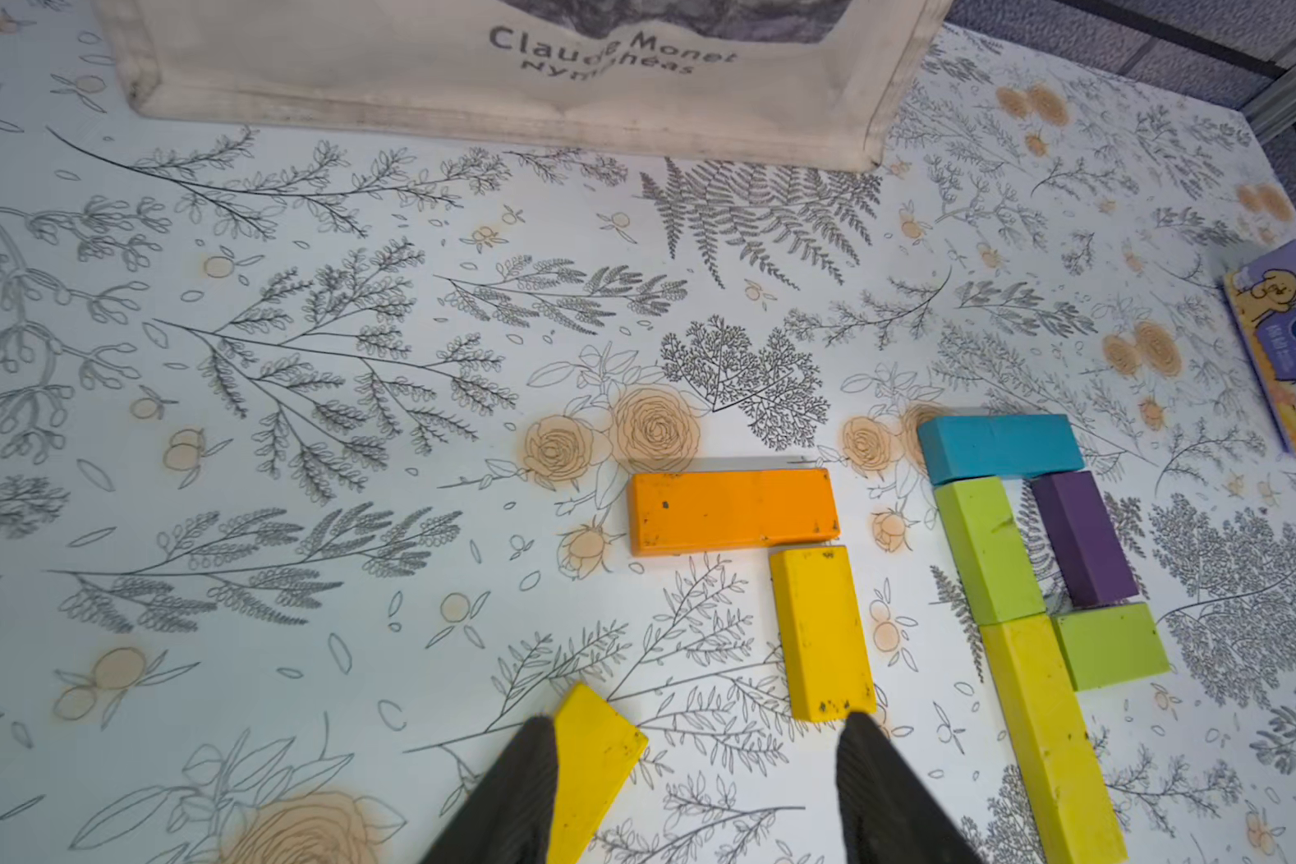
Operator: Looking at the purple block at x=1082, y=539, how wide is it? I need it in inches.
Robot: Looks like 1.3 inches.
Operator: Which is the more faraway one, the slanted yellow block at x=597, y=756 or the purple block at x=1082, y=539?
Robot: Farther: the purple block
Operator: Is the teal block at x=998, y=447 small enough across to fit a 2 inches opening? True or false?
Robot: True.
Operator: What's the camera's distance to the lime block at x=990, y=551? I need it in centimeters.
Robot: Roughly 25.2 centimeters.
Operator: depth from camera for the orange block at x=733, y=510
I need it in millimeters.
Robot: About 221 millimeters from the camera.
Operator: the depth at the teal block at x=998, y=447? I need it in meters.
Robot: It's roughly 0.276 meters from the lens.
